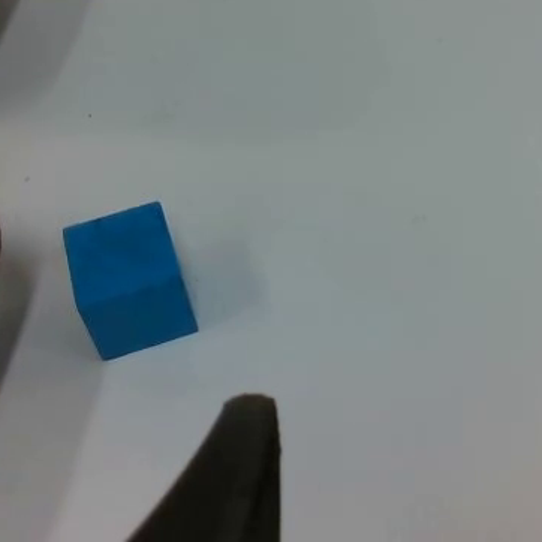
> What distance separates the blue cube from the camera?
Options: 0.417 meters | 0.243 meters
0.417 meters
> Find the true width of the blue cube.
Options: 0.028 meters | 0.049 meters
0.049 meters
